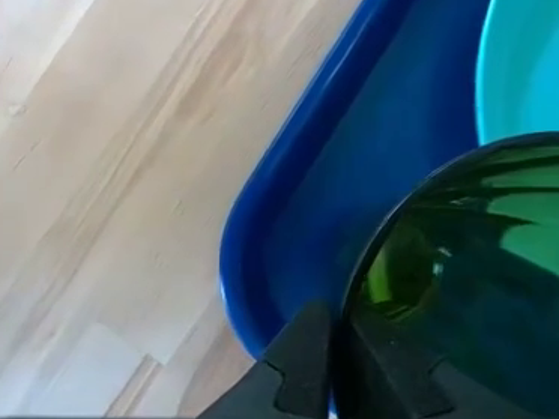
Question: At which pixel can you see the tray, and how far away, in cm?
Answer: x=299, y=211, 26 cm

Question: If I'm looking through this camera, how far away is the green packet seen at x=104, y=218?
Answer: not in the image

